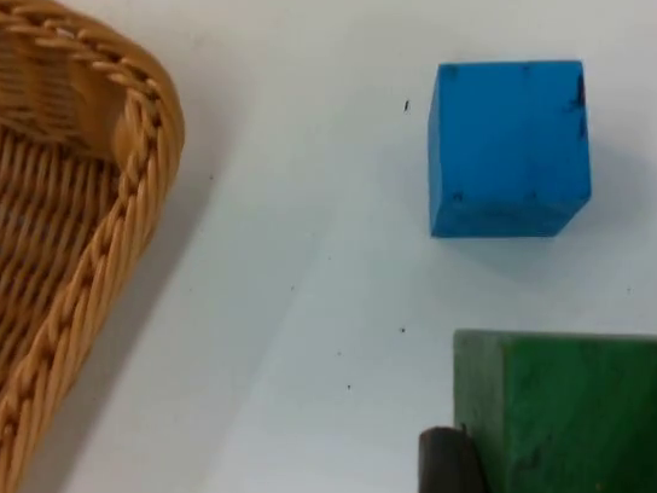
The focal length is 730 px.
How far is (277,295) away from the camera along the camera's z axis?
290 mm

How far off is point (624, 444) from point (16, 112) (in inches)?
10.79

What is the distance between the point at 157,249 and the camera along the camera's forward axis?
29.7cm

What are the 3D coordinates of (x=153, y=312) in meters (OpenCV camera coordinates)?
(-0.069, 0.026, 0.291)

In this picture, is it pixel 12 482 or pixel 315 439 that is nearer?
pixel 12 482

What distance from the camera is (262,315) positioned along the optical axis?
0.944 feet

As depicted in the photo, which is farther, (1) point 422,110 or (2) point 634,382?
(1) point 422,110

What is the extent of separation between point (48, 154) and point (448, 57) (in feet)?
0.55

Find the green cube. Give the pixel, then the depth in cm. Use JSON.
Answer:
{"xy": [598, 441], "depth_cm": 8.8}

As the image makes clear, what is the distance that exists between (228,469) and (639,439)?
0.686 feet

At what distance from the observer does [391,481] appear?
0.27 m

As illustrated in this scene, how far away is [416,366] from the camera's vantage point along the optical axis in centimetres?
27.9

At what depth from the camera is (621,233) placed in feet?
0.95

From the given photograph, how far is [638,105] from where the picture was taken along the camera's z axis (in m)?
0.30

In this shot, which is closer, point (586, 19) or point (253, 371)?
point (253, 371)

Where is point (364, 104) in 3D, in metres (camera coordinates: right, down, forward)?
(0.015, -0.059, 0.309)

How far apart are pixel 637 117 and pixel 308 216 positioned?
0.14 m

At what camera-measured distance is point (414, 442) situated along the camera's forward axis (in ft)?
0.89
